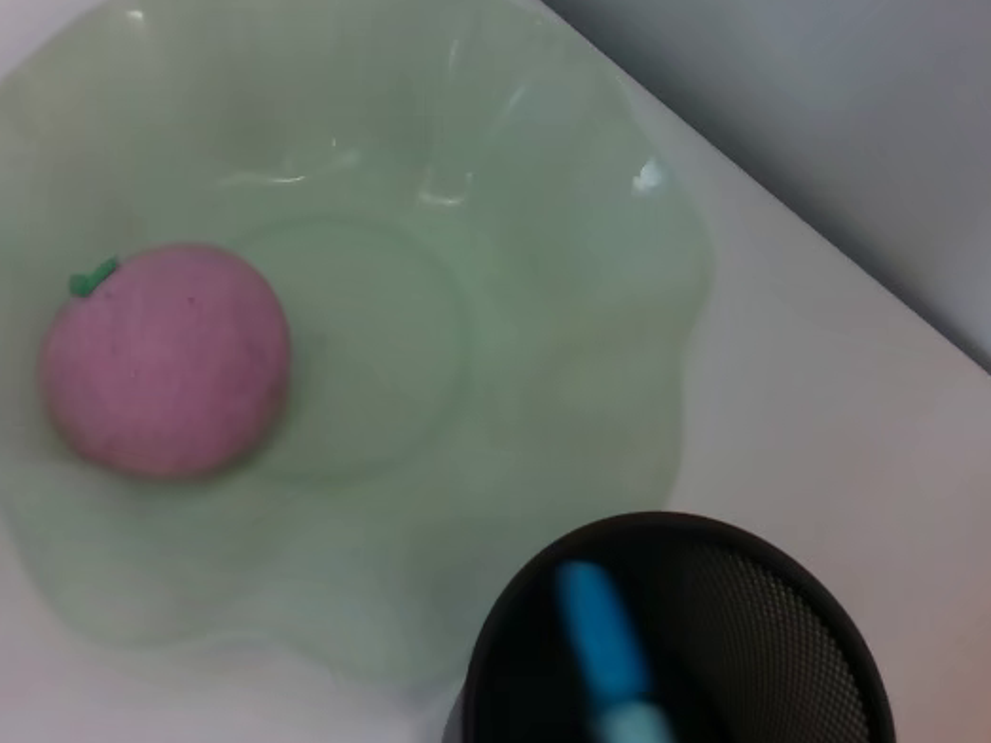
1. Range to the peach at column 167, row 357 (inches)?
11.5 in
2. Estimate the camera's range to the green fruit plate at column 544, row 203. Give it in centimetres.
36.2 cm
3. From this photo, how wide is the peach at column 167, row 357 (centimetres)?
6.5 cm
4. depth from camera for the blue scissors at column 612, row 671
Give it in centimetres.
23.1 cm
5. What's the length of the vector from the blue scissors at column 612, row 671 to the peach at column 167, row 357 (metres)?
0.135 m
